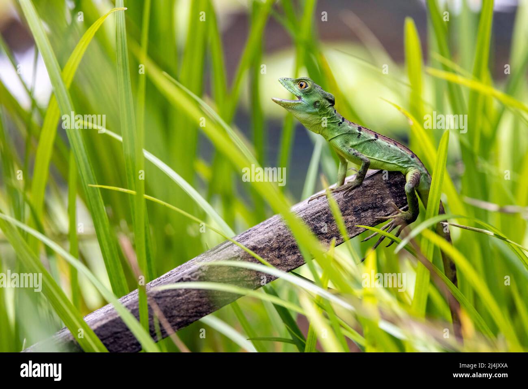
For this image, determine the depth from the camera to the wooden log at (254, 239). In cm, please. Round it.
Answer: 32
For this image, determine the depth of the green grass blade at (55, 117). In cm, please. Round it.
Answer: 34
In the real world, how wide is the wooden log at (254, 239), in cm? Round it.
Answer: 3
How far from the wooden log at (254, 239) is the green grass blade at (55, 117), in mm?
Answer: 161
